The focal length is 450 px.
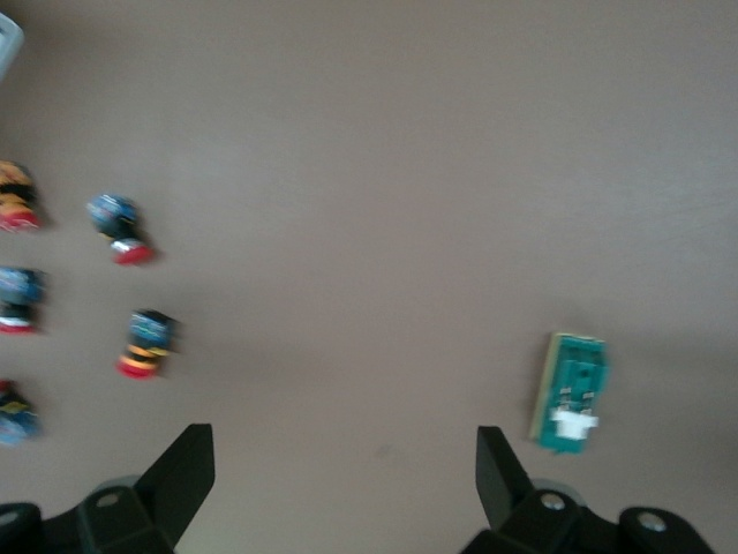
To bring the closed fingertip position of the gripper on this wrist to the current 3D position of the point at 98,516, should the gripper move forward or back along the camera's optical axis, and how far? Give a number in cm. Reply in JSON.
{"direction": "back", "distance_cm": 6.5}

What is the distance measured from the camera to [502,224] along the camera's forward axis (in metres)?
0.478

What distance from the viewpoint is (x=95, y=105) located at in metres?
0.522

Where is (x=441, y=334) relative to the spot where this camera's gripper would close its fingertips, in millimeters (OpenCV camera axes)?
(86, -5, 332)

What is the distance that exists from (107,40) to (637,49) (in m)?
0.580

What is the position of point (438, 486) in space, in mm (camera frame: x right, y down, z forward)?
(76, 235, 512)

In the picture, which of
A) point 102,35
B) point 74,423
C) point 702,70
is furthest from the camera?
point 74,423

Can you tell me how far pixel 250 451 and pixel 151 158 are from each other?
36.6 centimetres

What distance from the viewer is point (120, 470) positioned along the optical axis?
56.0 cm

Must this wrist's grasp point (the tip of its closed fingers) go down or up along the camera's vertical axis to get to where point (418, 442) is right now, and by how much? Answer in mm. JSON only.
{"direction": "down", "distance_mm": 121}

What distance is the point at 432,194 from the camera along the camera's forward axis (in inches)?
19.06

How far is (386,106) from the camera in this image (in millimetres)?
482

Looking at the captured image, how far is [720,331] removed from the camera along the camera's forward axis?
0.462m

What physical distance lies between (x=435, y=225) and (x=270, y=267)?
19.2 centimetres

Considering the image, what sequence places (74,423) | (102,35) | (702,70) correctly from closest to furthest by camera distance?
(702,70) < (102,35) < (74,423)

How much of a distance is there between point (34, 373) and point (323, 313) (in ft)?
1.271

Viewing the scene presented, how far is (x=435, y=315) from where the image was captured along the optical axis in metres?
0.495

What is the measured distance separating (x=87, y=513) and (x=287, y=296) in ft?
1.362

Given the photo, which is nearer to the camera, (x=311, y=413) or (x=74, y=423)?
(x=311, y=413)

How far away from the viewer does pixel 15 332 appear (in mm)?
561

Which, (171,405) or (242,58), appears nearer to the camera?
(242,58)

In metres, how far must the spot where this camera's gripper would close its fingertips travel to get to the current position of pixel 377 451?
0.378

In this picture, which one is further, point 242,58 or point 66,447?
point 66,447

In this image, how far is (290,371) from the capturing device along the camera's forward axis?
0.521 m

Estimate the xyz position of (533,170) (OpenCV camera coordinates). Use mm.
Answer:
(169, -118, 470)

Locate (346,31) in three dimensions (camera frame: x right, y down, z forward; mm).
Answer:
(-28, -270, 480)

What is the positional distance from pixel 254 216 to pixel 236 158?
6.8 cm
